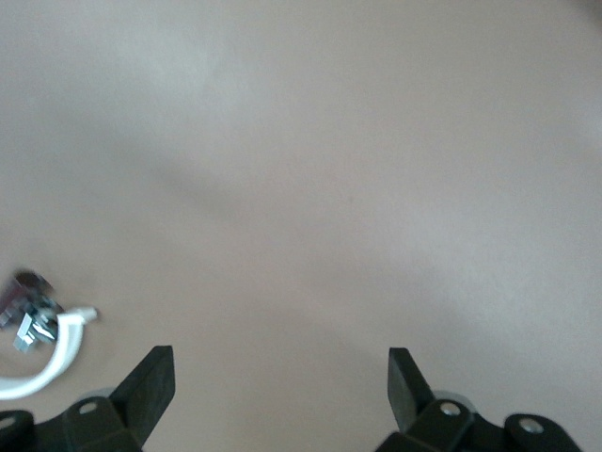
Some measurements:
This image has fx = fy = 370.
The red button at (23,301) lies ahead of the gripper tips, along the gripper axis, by 8.4 inches.
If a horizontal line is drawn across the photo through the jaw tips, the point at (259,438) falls below it.
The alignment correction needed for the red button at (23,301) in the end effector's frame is 11.2 inches to the left and 1.3 inches down.
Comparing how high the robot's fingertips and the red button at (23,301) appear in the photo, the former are lower.
